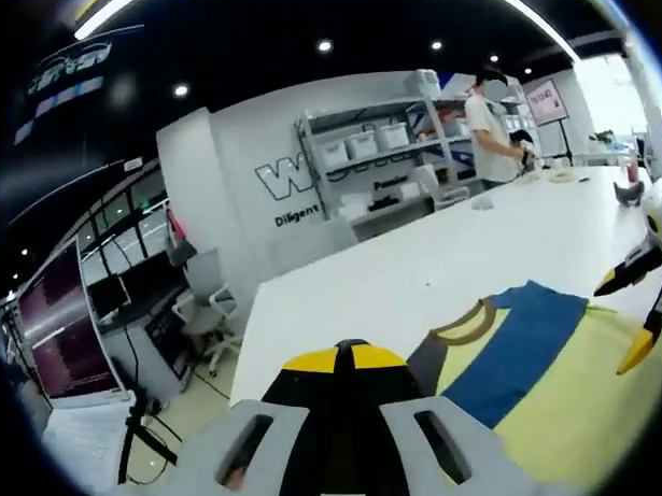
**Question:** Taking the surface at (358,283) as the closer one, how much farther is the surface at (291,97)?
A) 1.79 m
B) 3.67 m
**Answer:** A)

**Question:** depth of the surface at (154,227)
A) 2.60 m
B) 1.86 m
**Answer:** A)

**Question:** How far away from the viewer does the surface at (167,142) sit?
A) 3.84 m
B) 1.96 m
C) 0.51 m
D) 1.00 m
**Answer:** B)

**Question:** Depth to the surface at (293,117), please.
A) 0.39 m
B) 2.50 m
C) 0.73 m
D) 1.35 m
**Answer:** B)

